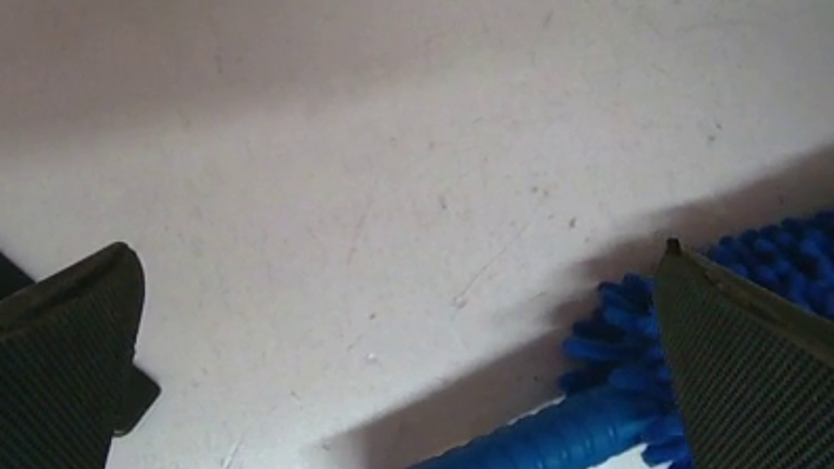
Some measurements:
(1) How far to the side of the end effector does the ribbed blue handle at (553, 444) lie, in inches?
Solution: For the fingers to line up with the ribbed blue handle at (553, 444), the hand should shift 2.0 inches to the right.
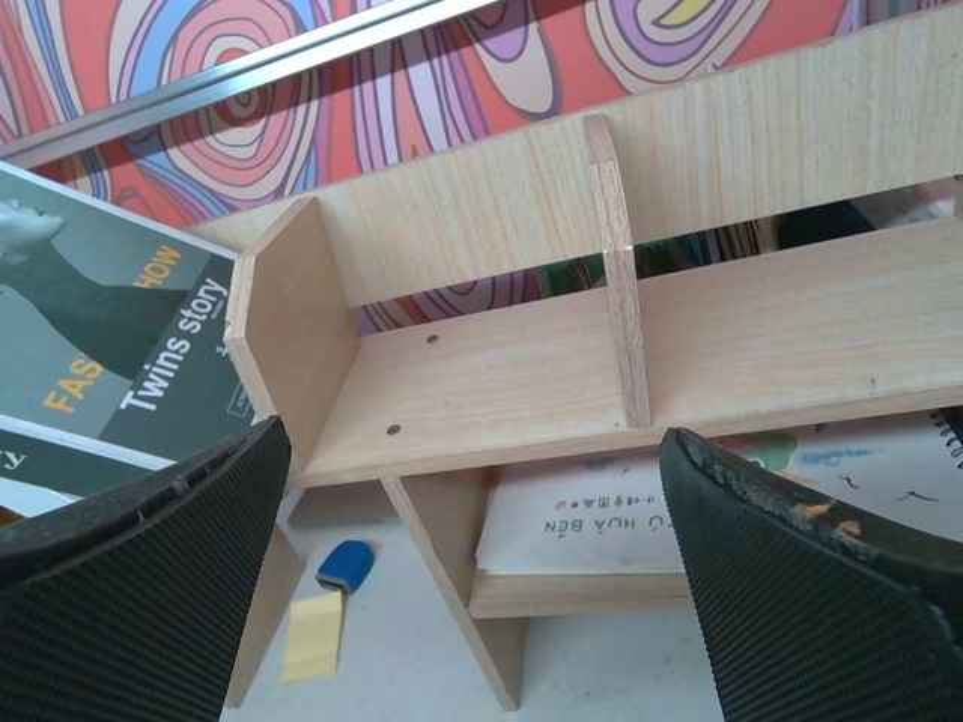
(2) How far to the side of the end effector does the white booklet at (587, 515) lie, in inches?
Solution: For the fingers to line up with the white booklet at (587, 515), the hand should shift 2.7 inches to the right.
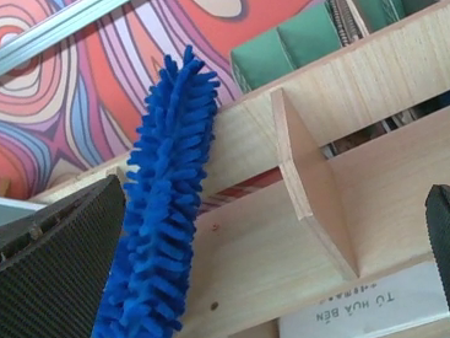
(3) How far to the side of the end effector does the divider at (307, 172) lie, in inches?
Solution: For the fingers to line up with the divider at (307, 172), the hand should shift 0.9 inches to the right.
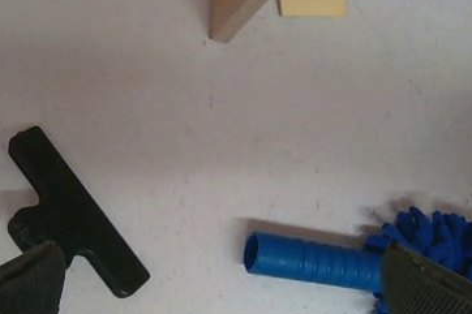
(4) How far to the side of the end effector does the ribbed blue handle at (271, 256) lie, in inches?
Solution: For the fingers to line up with the ribbed blue handle at (271, 256), the hand should shift 1.1 inches to the right.
